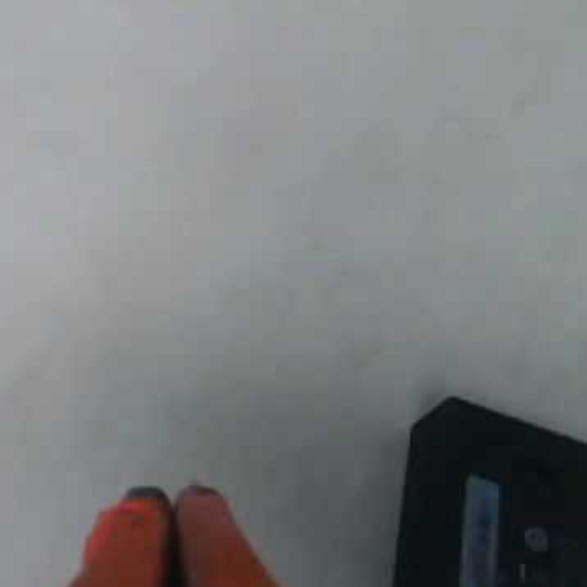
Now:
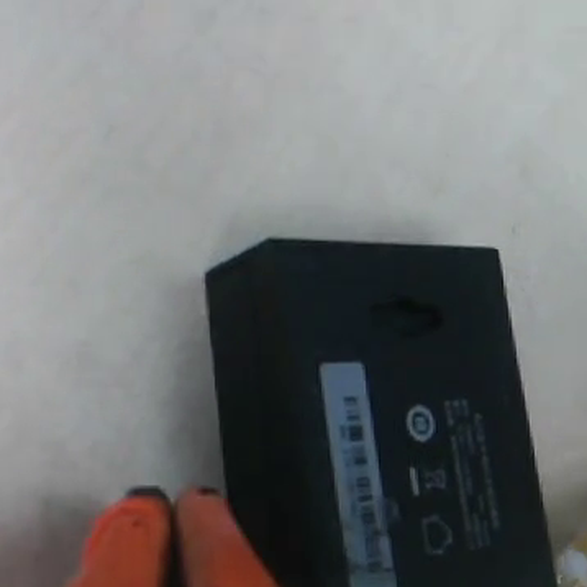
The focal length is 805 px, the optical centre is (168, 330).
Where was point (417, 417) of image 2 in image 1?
[534, 534]
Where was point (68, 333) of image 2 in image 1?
[296, 509]
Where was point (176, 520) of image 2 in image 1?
on the gripper
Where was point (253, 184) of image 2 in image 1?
[398, 402]
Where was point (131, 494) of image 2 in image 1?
on the gripper
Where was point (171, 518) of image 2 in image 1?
on the gripper
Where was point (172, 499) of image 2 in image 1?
on the gripper
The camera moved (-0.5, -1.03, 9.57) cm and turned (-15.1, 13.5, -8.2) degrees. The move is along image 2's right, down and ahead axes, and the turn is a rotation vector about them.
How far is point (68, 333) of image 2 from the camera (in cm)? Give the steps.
Same point in image 1: (296, 509)
Lens distortion: small
Without the rotation = (296, 509) rotated by (15.1, -13.5, 8.2) degrees = (93, 296)
Shift in y = 296 - 333 = -37 px
Pixels from centre = 296 - 330 = -34 px
Depth = (focal length × move down - pixels from centre × move ahead) / shift = (805 × (-1.03) - (-34) × 9.57) / (-37) = (-829.15 - (-325.38)) / (-37) = -503.77 / (-37) = 13.6 cm
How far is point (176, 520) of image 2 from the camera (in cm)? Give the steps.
Same point in image 1: it moves with the camera, so can't triangulate
Depth ≈ 10.5 cm
